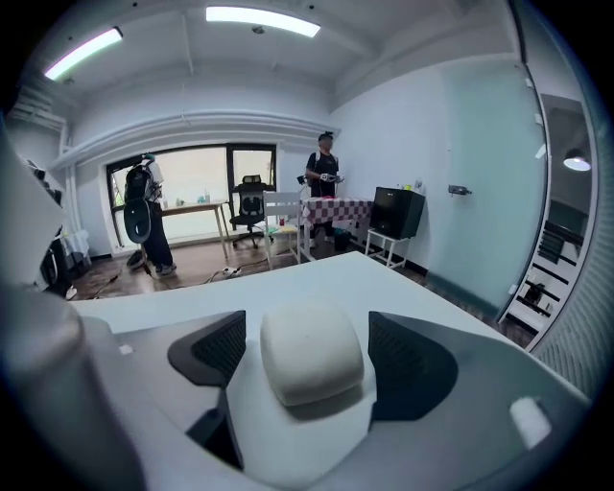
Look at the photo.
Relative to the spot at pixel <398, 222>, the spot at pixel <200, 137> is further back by 0.52 m.
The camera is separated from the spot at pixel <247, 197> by 2.43 m.
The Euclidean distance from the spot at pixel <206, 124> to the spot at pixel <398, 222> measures 3.05 m.
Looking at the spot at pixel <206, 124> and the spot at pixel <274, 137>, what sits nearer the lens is the spot at pixel <206, 124>.
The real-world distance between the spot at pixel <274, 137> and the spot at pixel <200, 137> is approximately 1.33 m.
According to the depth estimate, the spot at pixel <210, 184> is 2.35 m from the camera.
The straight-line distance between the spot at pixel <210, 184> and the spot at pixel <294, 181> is 1.64 m.
